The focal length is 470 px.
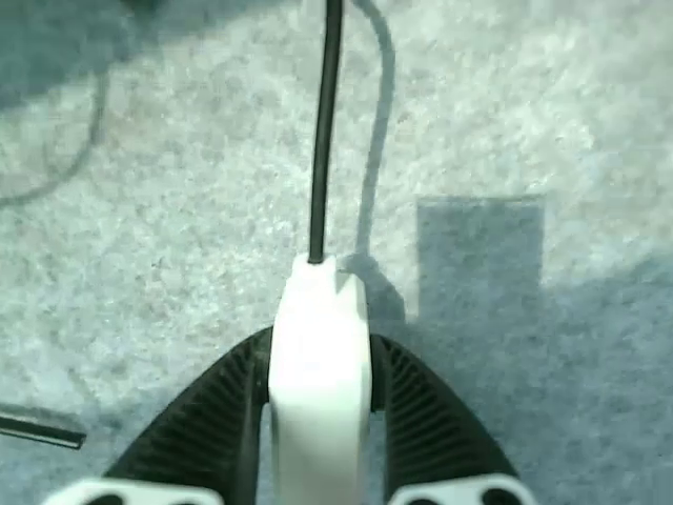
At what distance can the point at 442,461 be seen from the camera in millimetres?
82

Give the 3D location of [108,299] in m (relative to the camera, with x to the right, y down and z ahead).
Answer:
(-0.083, 0.016, 0.165)

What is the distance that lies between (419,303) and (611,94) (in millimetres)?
87

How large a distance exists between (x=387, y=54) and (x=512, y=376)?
0.378 feet

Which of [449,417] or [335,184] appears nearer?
[449,417]

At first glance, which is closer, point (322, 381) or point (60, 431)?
point (322, 381)

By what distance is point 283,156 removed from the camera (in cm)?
15.0

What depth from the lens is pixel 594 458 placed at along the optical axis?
176 mm

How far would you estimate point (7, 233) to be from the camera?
0.525ft

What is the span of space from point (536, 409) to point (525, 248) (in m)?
0.061

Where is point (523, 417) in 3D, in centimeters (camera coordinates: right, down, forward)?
(6.3, 5.9, 17.2)

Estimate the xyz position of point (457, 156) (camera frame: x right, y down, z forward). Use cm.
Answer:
(3.4, -3.0, 14.8)

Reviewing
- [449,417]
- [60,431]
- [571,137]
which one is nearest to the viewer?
[449,417]

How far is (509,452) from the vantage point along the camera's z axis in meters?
0.177

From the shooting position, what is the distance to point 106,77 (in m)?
0.146

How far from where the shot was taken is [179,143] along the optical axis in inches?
5.92

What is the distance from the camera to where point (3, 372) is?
175 mm

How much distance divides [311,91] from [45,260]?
0.107 m

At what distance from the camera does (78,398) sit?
177 millimetres

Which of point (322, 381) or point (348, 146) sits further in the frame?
point (348, 146)

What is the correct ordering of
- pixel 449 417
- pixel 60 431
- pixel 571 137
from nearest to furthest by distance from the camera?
pixel 449 417
pixel 571 137
pixel 60 431

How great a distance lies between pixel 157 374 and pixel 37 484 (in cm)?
7.6

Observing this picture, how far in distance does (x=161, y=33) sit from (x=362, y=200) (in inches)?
3.09
